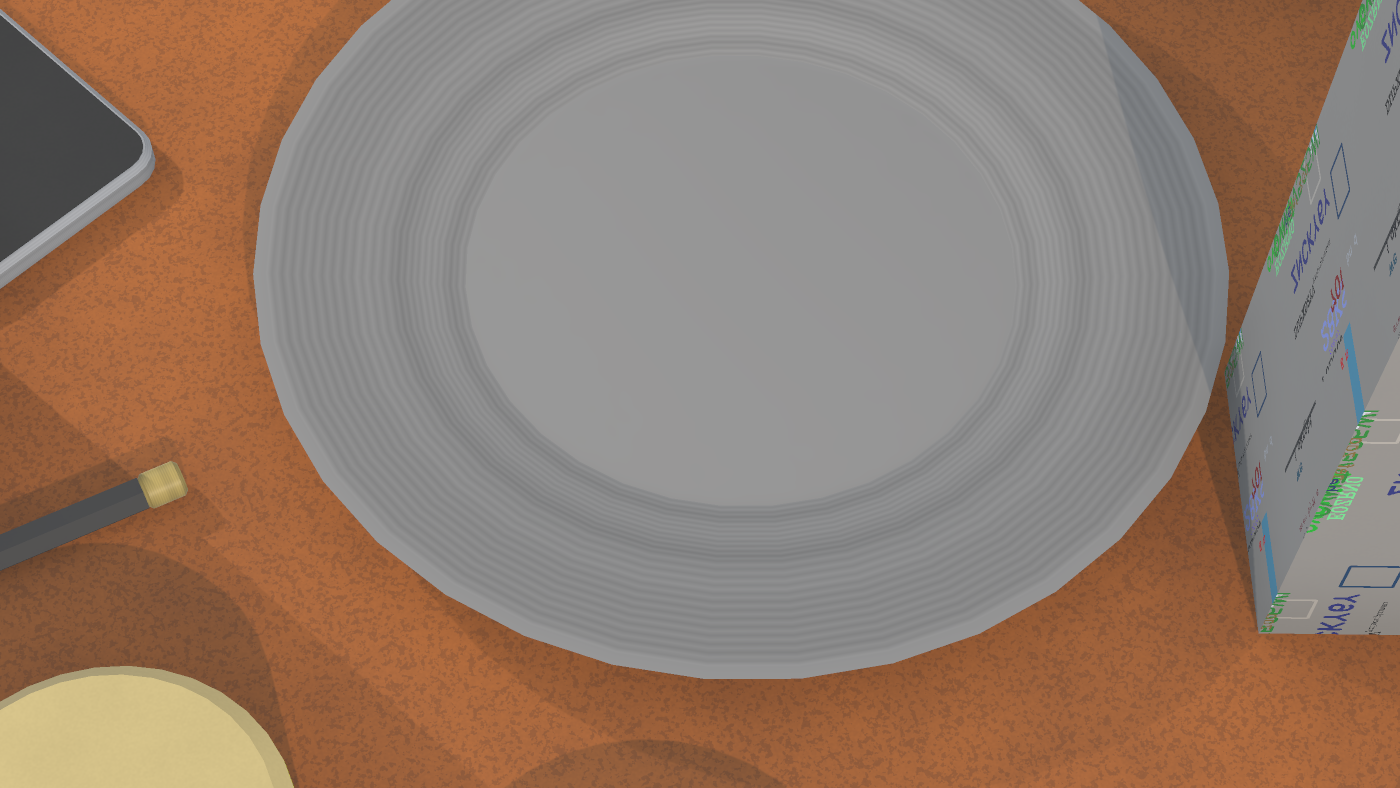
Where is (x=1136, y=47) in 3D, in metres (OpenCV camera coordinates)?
(0.122, -0.097, 0.663)

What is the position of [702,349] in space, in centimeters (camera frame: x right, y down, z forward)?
(0.1, -1.1, 60.3)

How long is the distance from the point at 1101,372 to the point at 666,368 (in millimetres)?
109

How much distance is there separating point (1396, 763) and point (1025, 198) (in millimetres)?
174

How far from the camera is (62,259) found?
2.033ft

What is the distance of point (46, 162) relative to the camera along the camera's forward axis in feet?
2.054

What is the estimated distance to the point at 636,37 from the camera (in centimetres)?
65.3

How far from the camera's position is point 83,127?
24.90 inches

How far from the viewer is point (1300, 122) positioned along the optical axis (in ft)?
2.130

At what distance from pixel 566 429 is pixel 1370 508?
19.4cm

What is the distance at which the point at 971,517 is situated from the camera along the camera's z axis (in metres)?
0.569

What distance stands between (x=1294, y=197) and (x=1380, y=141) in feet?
0.217

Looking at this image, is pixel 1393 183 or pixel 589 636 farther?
pixel 589 636

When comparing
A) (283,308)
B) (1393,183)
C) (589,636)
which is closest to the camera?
(1393,183)

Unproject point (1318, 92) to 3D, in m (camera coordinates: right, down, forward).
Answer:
(0.171, -0.083, 0.655)

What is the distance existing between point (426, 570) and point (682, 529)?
2.47 inches

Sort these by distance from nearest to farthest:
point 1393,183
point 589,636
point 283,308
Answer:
1. point 1393,183
2. point 589,636
3. point 283,308

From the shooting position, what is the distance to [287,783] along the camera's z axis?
0.509 meters

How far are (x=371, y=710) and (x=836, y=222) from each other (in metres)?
0.179

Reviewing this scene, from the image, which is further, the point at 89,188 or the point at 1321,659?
the point at 89,188

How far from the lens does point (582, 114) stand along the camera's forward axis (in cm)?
64.2

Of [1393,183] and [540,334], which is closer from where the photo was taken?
[1393,183]

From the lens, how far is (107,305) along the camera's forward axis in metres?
0.612
